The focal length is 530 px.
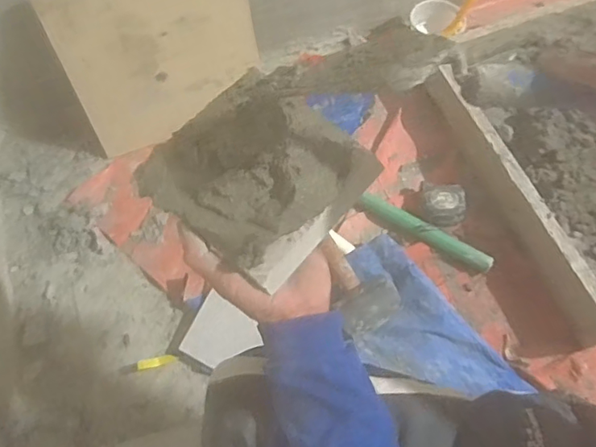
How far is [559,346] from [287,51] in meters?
0.680

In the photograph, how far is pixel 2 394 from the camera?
2.431 feet

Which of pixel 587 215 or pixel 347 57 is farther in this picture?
pixel 587 215

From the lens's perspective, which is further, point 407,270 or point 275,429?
point 407,270

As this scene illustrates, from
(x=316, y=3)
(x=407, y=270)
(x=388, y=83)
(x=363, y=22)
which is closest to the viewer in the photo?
(x=388, y=83)

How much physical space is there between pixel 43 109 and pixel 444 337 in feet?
2.374

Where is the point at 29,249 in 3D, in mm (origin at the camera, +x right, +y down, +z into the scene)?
(-441, 42, 846)

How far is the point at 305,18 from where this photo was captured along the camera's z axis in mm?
914

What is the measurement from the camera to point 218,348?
772mm

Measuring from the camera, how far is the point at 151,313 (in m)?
0.811

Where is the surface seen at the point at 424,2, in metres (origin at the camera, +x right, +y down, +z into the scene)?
(0.227, -0.401, 0.945)

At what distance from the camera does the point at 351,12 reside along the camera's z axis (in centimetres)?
94.0

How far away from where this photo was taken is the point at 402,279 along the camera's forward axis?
2.562 feet

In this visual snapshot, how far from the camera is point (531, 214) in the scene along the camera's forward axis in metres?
0.783

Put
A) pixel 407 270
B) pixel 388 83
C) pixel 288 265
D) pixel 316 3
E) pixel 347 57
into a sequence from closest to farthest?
pixel 388 83, pixel 347 57, pixel 288 265, pixel 407 270, pixel 316 3

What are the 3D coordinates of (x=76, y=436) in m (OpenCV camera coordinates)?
(-0.311, 0.298, 0.738)

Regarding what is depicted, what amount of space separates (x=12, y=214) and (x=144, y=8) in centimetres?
40.6

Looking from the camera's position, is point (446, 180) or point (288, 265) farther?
point (446, 180)

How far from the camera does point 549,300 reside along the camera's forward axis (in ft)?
2.672

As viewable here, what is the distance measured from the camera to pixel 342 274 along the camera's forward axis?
0.781 m

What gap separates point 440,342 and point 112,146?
0.616 m

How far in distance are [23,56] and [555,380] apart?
89.1 centimetres

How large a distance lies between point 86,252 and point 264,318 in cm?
54.8
